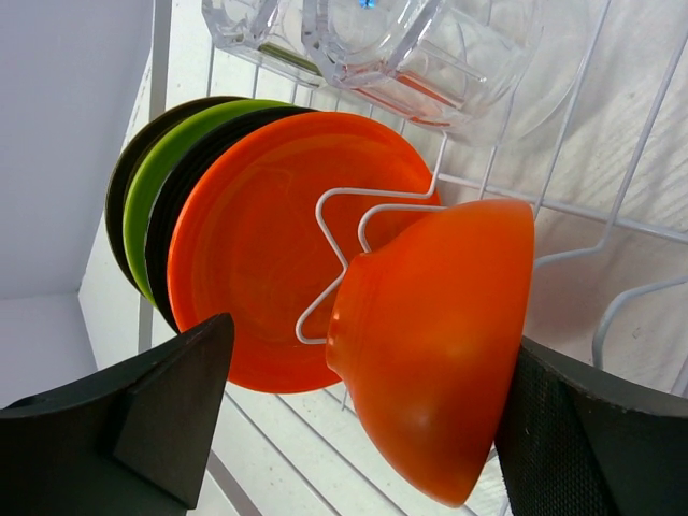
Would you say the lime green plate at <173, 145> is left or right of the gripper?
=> left
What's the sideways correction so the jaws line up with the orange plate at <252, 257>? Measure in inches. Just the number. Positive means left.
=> 1.9
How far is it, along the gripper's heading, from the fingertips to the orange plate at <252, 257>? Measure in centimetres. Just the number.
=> 5.2
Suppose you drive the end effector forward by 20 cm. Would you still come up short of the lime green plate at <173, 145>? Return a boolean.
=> False
